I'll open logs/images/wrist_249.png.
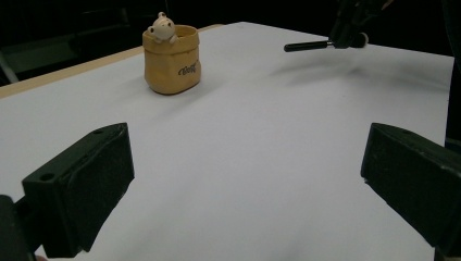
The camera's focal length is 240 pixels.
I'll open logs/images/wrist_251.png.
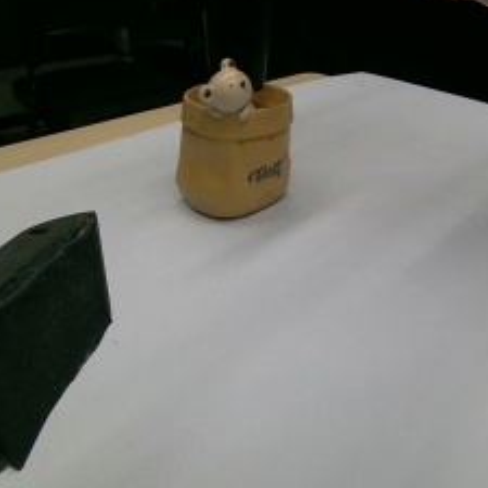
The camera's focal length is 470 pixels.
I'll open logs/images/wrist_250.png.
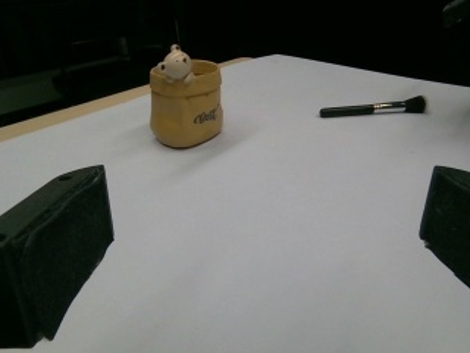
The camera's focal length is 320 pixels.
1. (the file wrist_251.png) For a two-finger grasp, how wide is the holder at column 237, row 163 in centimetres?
Somewhere near 7.4 cm.
